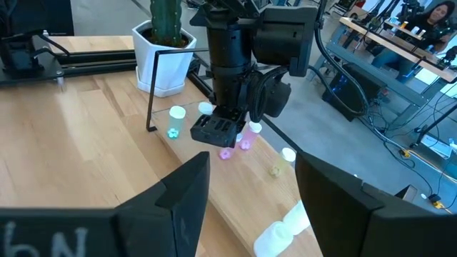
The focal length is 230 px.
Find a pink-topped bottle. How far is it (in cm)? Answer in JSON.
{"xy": [254, 128], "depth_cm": 44.1}
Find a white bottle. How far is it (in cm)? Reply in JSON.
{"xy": [295, 220], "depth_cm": 35.2}
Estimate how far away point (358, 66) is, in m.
2.664
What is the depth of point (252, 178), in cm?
42.7
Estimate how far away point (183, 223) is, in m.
0.072
